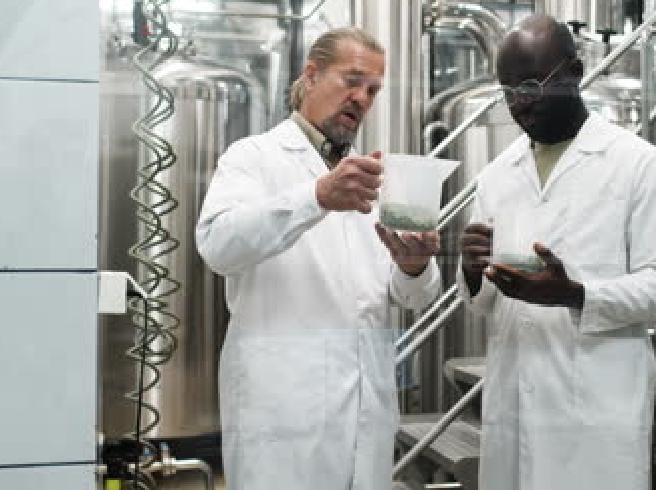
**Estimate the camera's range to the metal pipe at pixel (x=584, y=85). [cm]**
about 347.2 centimetres

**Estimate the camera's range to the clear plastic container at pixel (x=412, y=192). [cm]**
about 301.2 centimetres

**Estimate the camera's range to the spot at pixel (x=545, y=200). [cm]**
about 335.7 centimetres

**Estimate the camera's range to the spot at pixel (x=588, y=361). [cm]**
about 334.9 centimetres

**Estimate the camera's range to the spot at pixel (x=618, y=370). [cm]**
about 336.3 centimetres

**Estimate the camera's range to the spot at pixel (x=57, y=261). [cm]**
about 273.2 centimetres

